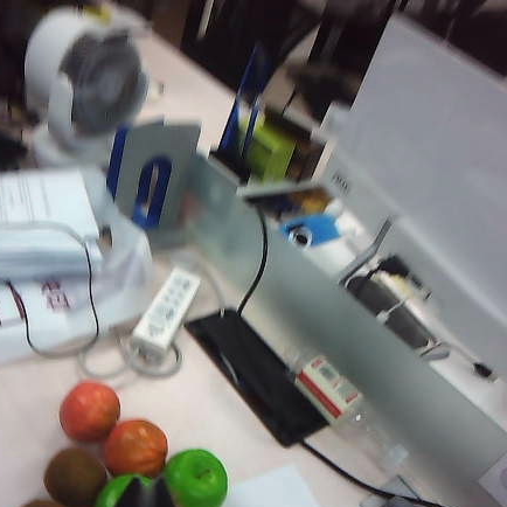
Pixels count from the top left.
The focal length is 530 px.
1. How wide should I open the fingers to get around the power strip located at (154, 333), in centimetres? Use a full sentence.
For the power strip located at (154, 333), the width is 5.8 cm.
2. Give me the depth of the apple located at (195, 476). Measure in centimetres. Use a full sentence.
Measured from the camera, the apple located at (195, 476) is 61.1 cm away.
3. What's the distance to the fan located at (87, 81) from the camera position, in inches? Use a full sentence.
The distance between the lens and the fan located at (87, 81) is 39.4 in.
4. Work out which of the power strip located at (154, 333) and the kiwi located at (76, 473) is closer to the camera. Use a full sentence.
Of the two, the power strip located at (154, 333) and the kiwi located at (76, 473), the one nearest the camera is the kiwi.
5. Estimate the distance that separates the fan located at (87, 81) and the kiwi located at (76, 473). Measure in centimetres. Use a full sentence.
Measured in 3D, the distance from the fan located at (87, 81) to the kiwi located at (76, 473) is 71.7 cm.
